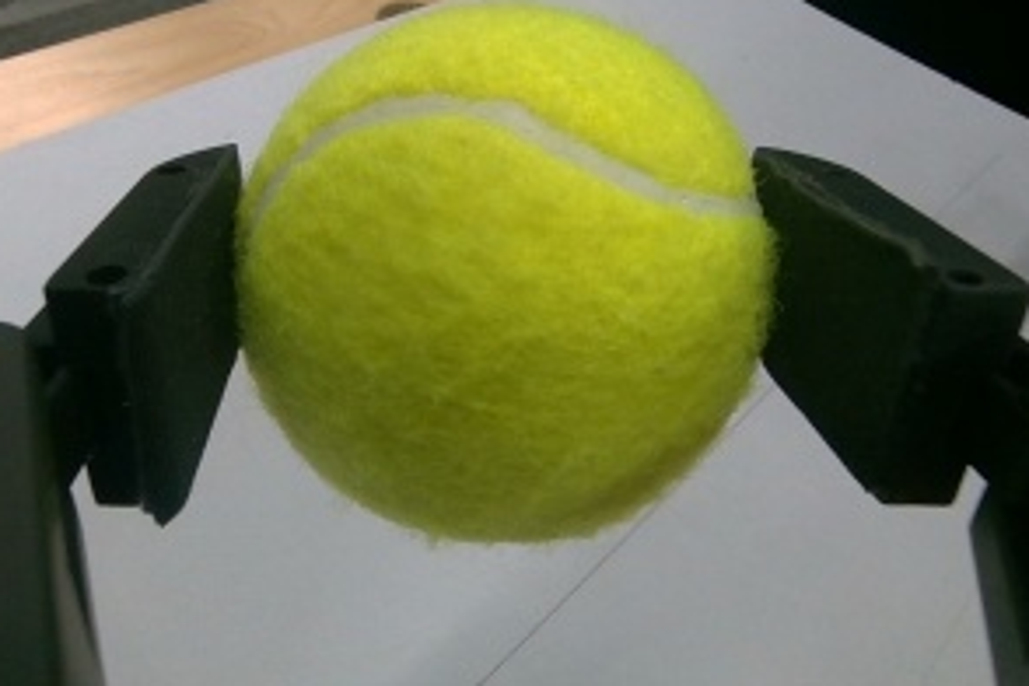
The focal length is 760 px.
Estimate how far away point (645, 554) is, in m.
0.254
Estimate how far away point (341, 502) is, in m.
0.250
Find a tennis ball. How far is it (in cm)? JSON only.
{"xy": [509, 243], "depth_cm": 7.9}
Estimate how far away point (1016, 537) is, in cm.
7.0
